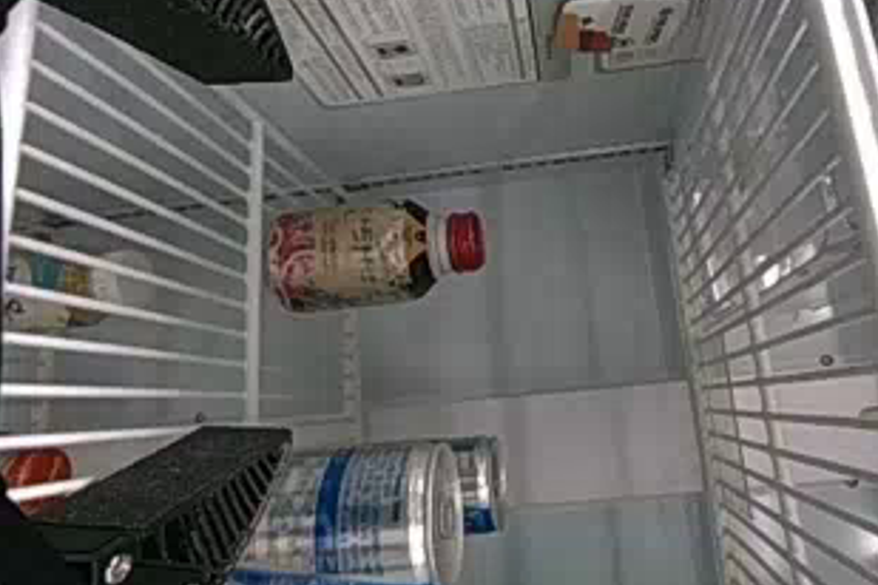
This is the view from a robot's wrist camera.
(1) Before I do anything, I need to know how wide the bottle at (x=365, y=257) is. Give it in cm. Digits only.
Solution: 5.7
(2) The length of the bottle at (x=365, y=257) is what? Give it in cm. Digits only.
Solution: 13.0
